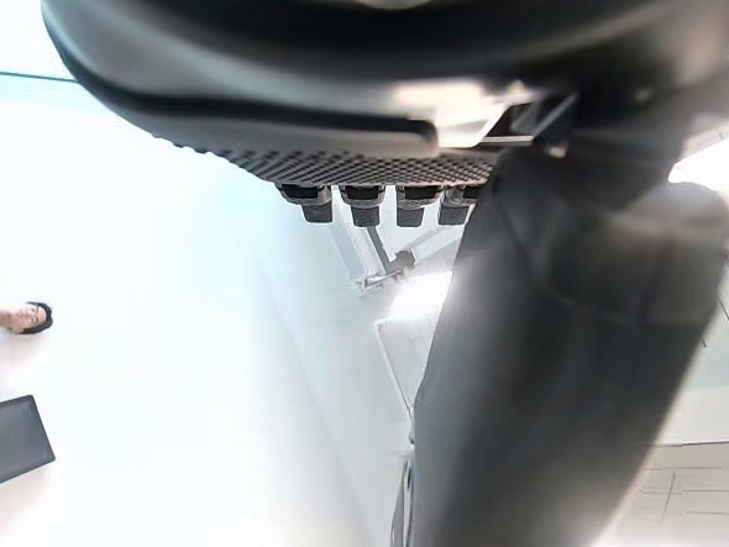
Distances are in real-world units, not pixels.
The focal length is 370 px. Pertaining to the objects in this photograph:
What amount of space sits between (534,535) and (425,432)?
0.020 m

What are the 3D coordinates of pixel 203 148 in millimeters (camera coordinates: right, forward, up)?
(-23, 54, 17)

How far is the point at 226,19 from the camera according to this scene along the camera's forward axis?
3.8cm

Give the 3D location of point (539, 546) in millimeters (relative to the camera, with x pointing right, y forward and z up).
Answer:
(23, 46, -36)

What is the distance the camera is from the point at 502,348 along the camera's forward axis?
0.154ft

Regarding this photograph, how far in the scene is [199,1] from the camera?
0.037 m

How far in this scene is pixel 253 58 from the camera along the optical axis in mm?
40

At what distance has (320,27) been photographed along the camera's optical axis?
1.50 inches

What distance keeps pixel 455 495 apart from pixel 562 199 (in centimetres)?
4.4

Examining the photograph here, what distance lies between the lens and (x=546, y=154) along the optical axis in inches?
1.85

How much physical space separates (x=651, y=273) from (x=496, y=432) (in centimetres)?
2.7

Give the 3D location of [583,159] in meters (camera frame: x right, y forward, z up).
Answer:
(0.027, 0.045, 0.014)

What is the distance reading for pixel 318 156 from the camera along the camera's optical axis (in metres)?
0.055

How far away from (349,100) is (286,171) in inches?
0.98

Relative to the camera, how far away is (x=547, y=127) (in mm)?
45

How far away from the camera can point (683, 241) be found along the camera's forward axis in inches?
1.55

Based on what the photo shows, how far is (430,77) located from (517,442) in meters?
0.045
